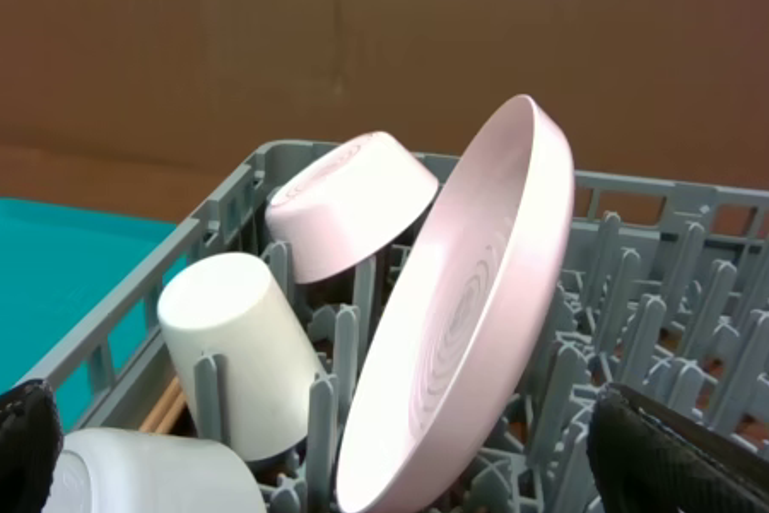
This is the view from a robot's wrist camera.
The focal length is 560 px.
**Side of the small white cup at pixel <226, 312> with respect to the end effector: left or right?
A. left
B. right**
A

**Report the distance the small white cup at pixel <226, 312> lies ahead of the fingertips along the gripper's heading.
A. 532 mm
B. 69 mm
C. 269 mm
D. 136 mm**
D

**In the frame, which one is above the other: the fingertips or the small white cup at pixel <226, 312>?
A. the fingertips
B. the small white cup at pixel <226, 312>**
B

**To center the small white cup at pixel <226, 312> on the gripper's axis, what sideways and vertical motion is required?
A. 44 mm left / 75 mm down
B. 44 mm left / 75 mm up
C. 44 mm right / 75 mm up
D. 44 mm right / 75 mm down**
A

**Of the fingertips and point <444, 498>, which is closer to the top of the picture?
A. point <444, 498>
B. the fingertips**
B

